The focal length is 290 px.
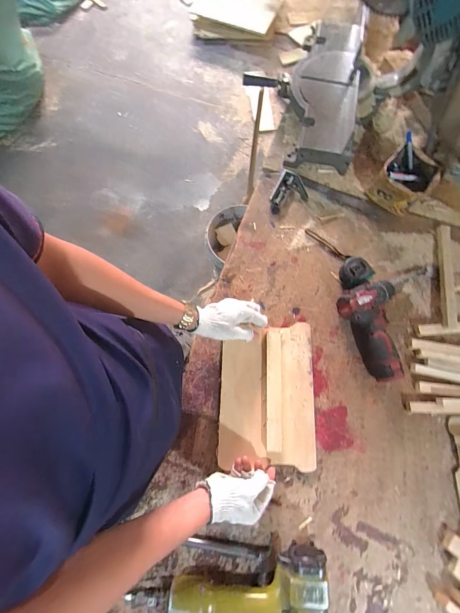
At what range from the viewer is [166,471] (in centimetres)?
54.4

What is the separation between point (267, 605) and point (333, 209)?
764 millimetres

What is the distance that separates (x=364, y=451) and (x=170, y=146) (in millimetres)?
1686

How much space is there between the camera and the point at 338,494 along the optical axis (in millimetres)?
533

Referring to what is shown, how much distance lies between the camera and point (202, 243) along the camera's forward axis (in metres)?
1.42

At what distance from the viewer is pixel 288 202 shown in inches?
27.06

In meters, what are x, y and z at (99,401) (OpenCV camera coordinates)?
(-0.135, 0.099, 0.297)

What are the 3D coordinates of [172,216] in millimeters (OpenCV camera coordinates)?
(-301, -470, 1498)

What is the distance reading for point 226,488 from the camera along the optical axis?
46.2cm

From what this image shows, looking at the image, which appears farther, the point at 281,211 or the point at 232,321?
the point at 281,211

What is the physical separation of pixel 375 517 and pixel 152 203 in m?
1.50

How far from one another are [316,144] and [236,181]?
2.921 feet

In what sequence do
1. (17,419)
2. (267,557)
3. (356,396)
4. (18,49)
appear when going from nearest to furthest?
(17,419) < (267,557) < (356,396) < (18,49)

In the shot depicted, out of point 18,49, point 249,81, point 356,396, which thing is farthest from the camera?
point 18,49

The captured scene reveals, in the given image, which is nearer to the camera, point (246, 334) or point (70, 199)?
point (246, 334)

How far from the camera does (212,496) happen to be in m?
0.45

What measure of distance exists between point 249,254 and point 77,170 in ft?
4.46

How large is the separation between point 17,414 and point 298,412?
47.5 cm

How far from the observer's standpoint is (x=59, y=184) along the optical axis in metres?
1.48

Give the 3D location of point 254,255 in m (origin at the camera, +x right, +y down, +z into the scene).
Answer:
(0.056, -0.120, 0.667)

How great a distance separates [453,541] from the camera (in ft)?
1.66

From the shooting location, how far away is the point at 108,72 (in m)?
1.67

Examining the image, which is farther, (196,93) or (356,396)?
(196,93)
